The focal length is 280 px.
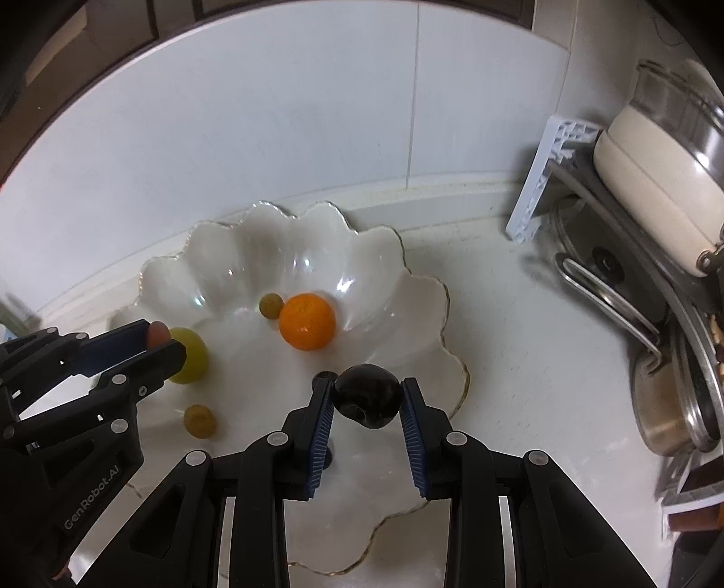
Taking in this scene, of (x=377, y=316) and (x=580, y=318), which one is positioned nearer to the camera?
(x=377, y=316)

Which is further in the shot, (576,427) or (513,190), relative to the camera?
(513,190)

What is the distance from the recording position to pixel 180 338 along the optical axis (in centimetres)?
18.4

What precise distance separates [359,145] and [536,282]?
0.759 feet

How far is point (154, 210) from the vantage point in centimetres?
19.6

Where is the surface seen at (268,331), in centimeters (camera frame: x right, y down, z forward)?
(-8.5, 1.8, 23.2)

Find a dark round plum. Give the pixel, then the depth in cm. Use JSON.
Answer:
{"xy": [368, 403], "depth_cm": 10.6}

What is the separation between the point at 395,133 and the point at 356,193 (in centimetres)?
7.3

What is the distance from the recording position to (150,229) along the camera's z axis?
0.689 feet

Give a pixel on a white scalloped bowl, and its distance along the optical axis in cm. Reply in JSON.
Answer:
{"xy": [404, 274], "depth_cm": 19.8}

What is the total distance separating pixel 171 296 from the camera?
0.215 meters

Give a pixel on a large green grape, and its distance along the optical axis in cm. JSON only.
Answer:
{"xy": [193, 358], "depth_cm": 19.0}

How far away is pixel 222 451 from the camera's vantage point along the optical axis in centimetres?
17.7

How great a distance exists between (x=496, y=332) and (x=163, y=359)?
25.3 cm

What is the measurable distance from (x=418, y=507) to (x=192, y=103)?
299 mm

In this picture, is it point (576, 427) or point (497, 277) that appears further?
point (497, 277)

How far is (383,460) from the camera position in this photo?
155mm

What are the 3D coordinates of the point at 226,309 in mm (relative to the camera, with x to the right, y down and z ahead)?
(-131, -2, 240)

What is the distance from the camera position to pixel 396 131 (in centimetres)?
21.3

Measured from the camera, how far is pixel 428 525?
0.511 feet
